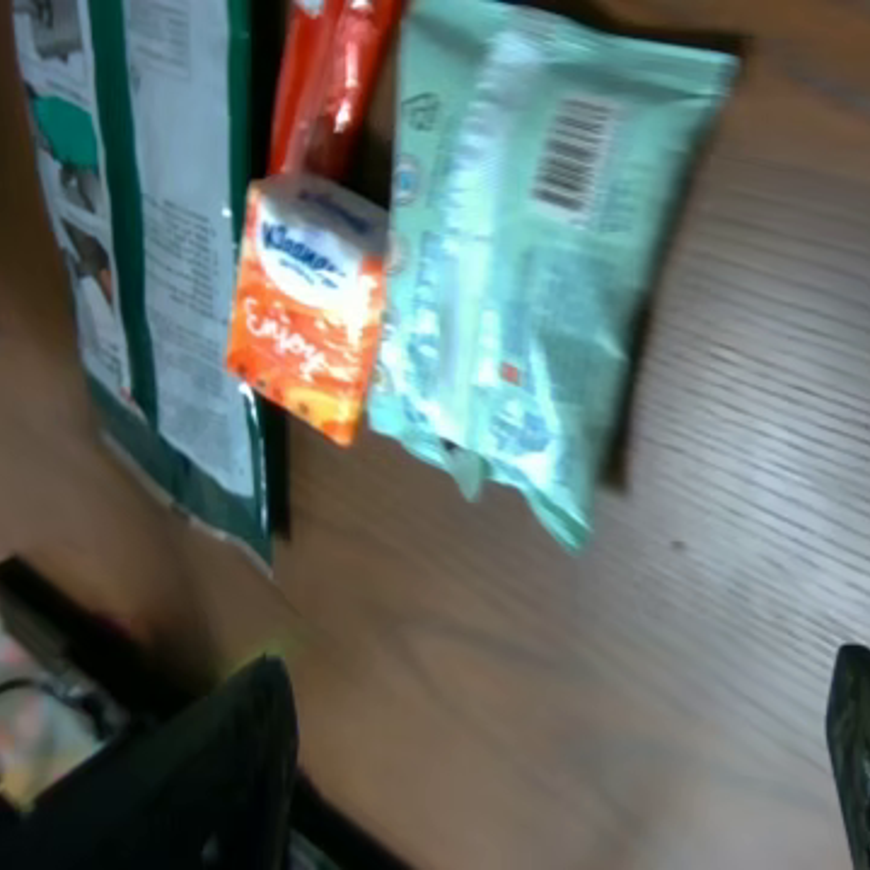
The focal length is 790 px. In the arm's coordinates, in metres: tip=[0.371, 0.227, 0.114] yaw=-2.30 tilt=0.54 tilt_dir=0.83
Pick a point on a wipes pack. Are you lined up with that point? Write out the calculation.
Wipes pack: at (535, 267)
Going straight down, the gripper lands at: (813, 396)
Offset right in the image ~ -0.064 m
Offset up in the image ~ 0.029 m
Image right, in the arm's axes = (cos(yaw), sin(yaw)) = (cos(-2.30), sin(-2.30)) = (-0.666, -0.746)
Image up, in the arm's axes = (-sin(yaw), cos(yaw)) = (0.746, -0.666)
Move = offset right * image right + offset up * image up = -0.064 * (-0.666, -0.746) + 0.029 * (0.746, -0.666) = (0.064, 0.028) m
Target = tip + move = (0.371, 0.227) + (0.064, 0.028) = (0.435, 0.255) m
Distance to move = sqrt(0.064**2 + 0.028**2) = 0.070 m
Lined up (within 0.02 m)? 0.070 >= 0.02, so no
